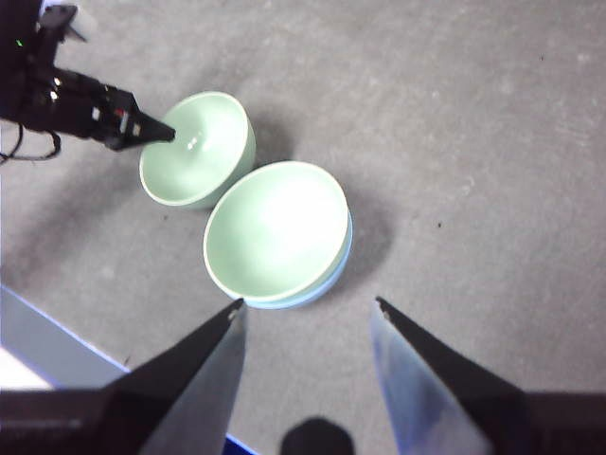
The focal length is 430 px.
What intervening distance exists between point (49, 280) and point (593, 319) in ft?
1.775

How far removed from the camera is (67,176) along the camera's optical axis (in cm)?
55.6

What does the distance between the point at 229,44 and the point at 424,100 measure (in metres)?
0.295

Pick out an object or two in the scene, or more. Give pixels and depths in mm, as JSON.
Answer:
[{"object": "nested green bowl", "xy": [276, 228], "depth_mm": 421}]

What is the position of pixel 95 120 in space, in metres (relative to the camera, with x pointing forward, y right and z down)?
(0.392, -0.197, -0.096)

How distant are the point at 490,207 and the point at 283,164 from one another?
200 millimetres

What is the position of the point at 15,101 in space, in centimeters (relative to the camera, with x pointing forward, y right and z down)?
(34.3, -23.6, -10.0)

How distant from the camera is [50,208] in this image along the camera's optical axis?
21.13 inches

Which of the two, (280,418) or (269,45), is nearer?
(280,418)

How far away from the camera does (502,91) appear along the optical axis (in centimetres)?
46.5

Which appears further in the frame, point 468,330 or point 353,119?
point 353,119

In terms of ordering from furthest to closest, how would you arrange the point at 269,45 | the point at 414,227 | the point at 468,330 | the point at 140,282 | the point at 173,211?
1. the point at 269,45
2. the point at 173,211
3. the point at 140,282
4. the point at 414,227
5. the point at 468,330

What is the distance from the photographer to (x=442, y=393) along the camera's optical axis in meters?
0.082

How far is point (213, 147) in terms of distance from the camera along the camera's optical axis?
1.626 ft

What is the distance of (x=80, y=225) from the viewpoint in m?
0.512

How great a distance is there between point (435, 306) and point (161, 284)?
276mm

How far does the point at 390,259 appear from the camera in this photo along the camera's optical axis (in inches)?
15.97

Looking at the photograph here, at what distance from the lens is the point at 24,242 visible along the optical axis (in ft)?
1.708
